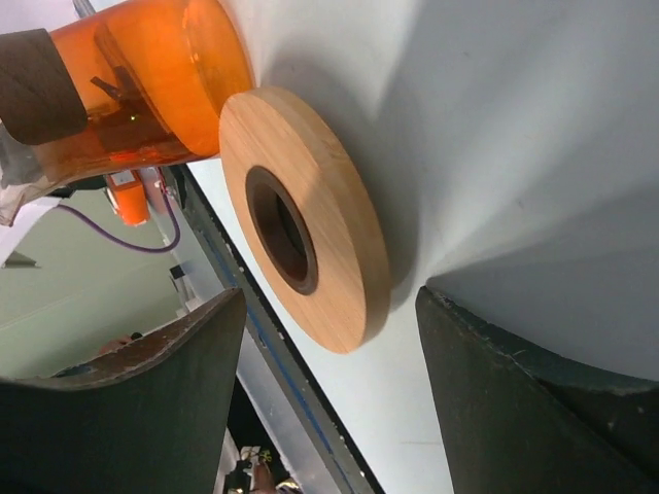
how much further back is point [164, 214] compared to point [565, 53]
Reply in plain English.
I'd say 72.6 cm.
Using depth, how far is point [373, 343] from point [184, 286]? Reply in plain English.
The distance is about 81.3 cm.
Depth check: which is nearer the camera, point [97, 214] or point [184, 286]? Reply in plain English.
point [184, 286]
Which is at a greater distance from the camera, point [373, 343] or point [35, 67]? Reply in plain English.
That would be point [373, 343].
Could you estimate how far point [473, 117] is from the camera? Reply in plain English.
Maybe 10.2 cm.
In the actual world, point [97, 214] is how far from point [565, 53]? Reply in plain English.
roughly 169.8 cm
